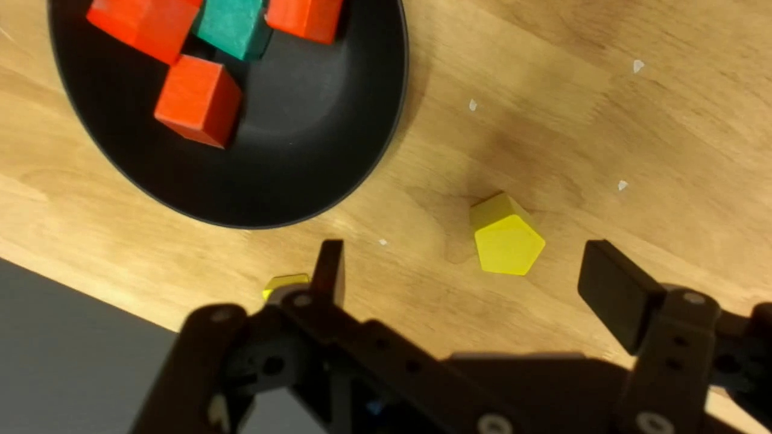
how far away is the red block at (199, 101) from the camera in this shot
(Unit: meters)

0.233 meters.

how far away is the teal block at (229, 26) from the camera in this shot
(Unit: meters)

0.234 meters.

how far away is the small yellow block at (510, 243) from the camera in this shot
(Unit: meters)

0.249 meters.

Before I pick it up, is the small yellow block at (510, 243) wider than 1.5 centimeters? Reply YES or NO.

YES.

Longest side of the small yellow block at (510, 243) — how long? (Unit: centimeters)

I'd say 5.0 centimeters.

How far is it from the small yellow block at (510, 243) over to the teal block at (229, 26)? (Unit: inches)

Somewhere around 7.6 inches.

